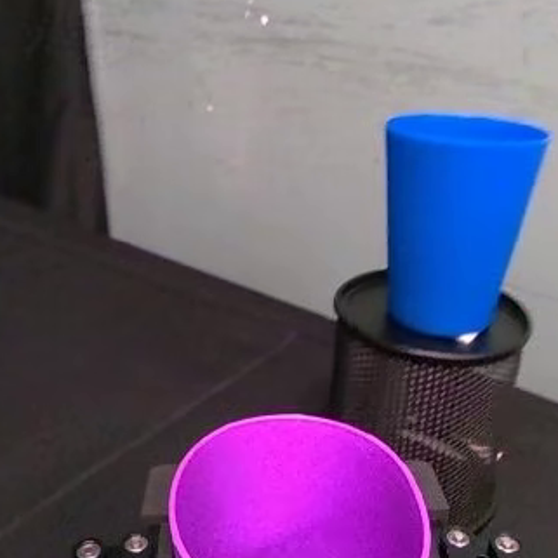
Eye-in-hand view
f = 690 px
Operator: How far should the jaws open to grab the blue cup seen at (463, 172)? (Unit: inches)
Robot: 2.0
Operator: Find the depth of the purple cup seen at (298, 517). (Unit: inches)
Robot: 6.6
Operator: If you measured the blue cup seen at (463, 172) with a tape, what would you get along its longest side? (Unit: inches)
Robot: 3.7
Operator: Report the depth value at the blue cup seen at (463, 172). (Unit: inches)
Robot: 9.9
